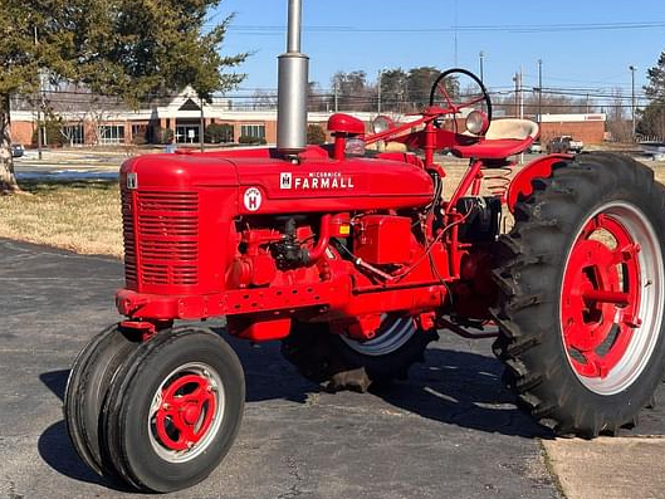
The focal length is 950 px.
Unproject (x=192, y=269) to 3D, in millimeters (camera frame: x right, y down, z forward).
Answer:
(-636, 92, 4340)

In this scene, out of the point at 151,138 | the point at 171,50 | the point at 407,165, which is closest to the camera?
the point at 407,165

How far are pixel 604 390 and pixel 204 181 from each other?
98.8 inches

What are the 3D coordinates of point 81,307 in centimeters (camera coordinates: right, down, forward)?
(-243, 56, 924)

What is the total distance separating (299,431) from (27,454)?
1.42 metres

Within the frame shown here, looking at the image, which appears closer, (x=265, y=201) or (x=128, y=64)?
(x=265, y=201)

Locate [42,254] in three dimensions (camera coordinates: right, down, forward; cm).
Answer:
(-406, 7, 1336)

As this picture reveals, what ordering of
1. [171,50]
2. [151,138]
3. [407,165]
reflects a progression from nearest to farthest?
[407,165]
[171,50]
[151,138]

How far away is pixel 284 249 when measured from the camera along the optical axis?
4673 millimetres

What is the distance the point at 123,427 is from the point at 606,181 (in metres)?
2.83

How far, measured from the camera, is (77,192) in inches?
951

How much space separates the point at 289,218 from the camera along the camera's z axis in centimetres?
469

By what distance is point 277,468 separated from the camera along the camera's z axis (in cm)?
463

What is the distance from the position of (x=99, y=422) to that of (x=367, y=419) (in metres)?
1.82

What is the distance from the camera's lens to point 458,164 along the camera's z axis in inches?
1449

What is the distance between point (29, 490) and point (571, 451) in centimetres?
266

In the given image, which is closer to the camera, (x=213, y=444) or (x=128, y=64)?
(x=213, y=444)

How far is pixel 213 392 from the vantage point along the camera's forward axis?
14.6 feet

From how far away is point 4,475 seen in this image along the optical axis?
457 cm

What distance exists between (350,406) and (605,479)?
5.76 feet

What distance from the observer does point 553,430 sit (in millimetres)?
4836

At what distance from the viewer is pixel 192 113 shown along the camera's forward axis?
7313cm
